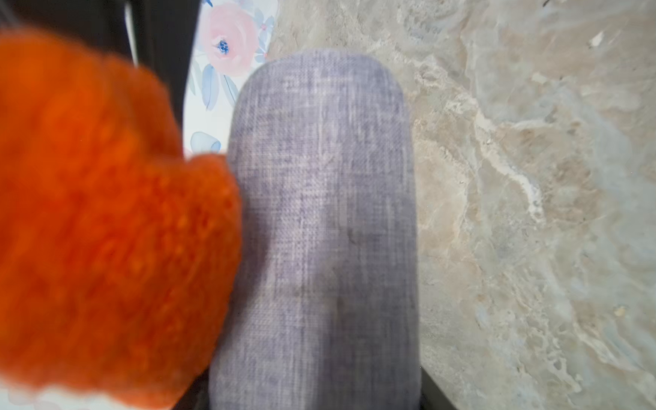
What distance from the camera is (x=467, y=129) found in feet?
0.72

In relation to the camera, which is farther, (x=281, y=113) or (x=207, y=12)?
(x=207, y=12)

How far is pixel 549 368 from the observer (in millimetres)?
155

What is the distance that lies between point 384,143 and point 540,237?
0.16m

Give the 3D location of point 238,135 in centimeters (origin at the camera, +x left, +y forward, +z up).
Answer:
(3.0, 8.3, 2.1)

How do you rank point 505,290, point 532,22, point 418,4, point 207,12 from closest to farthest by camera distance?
point 505,290 → point 532,22 → point 418,4 → point 207,12

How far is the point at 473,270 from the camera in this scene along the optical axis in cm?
19.4

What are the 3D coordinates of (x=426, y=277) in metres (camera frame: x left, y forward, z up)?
(-0.083, 0.218, -0.058)

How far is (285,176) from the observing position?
0.242ft

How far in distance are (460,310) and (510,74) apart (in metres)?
0.17

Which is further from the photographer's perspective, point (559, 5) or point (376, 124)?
point (559, 5)

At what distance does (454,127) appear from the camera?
0.750ft

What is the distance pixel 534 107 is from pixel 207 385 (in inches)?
9.66

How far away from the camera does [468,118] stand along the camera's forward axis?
22.1 centimetres

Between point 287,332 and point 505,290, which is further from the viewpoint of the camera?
point 505,290

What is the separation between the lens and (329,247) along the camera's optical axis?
2.68 inches

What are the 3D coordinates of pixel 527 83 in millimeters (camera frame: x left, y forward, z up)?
(-145, 196, 83)

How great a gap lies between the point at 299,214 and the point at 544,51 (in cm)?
22.9

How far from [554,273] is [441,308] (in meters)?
0.07

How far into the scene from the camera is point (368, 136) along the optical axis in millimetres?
76

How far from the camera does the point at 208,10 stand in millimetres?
533

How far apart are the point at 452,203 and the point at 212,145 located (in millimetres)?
511

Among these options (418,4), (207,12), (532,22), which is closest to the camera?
(532,22)
